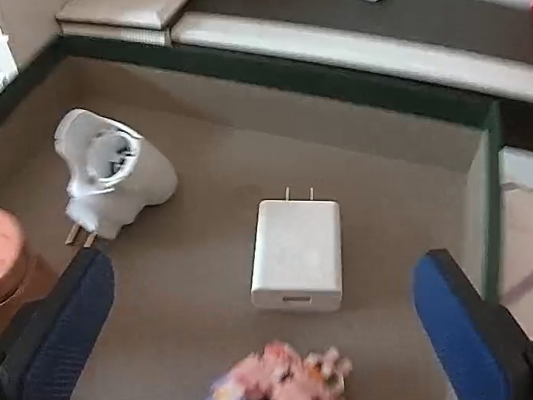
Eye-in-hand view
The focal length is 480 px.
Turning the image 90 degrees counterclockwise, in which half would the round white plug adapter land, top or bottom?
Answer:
bottom
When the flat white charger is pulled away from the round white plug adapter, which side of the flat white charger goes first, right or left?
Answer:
right
